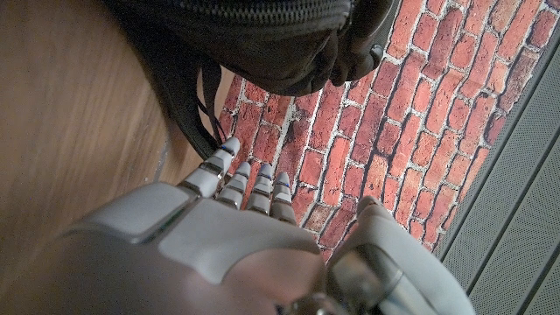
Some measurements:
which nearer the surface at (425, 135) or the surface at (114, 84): surface at (114, 84)
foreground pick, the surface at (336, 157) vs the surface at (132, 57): surface at (132, 57)
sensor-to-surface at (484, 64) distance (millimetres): 585
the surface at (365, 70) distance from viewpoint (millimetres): 209
